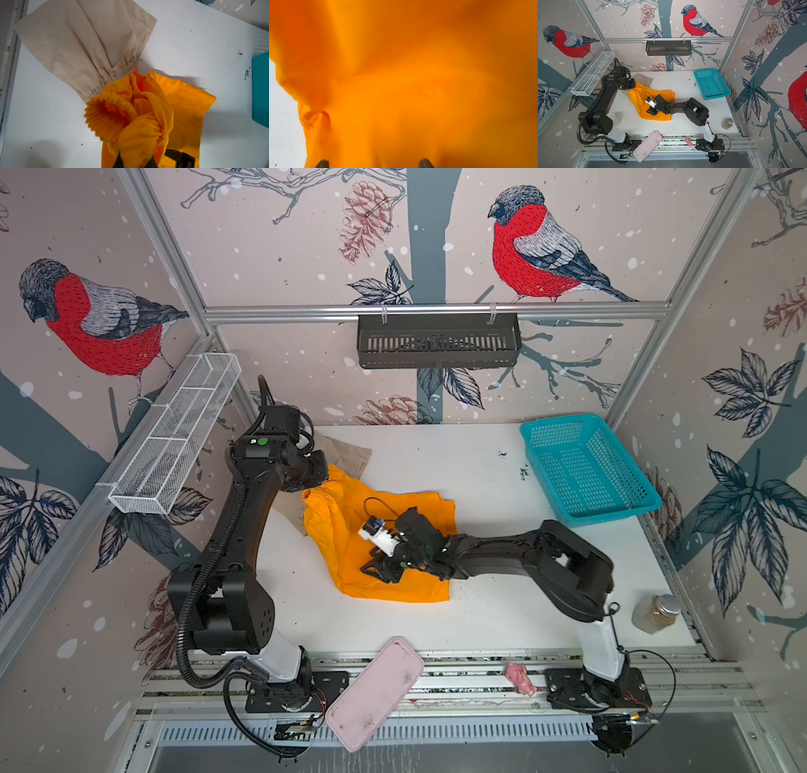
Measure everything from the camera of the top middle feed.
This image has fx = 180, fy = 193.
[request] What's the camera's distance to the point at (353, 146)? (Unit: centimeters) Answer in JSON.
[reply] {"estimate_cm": 14.7}
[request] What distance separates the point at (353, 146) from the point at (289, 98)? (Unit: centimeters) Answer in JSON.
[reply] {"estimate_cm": 9.5}
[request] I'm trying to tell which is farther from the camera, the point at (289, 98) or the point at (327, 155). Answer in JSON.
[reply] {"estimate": "point at (289, 98)"}
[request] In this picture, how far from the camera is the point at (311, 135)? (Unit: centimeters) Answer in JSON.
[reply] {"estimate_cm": 15.7}
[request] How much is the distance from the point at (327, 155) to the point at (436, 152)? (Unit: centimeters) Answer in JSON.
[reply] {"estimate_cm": 8.8}
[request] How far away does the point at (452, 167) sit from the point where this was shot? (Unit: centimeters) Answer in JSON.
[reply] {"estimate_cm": 13.7}
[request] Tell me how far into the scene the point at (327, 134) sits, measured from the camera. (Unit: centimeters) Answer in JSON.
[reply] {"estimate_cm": 15.5}
